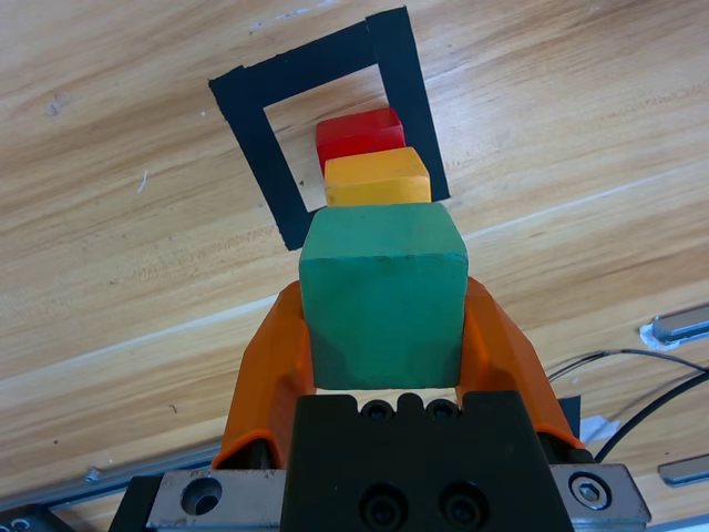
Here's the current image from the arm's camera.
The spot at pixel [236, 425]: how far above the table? 6.9 inches.
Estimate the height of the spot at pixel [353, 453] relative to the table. 7.6 inches.
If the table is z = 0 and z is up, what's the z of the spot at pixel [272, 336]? 5.9 inches.
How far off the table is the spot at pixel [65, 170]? 0.0 inches.
